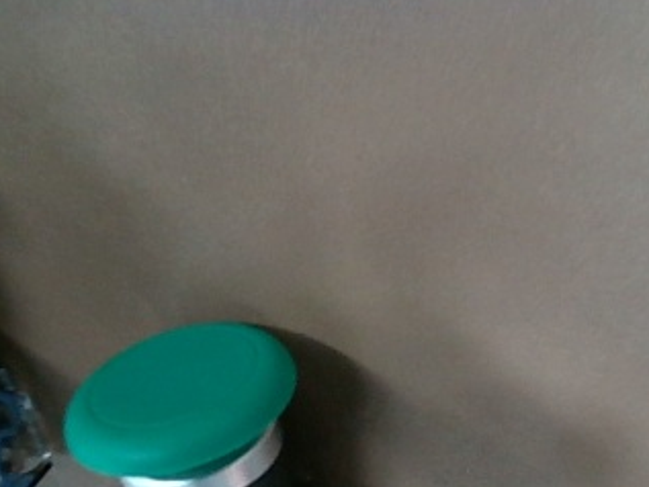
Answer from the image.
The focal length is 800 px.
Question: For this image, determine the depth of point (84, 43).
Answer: About 13.1 cm.

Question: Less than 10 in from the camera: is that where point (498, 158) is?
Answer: Yep.

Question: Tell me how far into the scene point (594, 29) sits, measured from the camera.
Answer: About 11.2 cm.

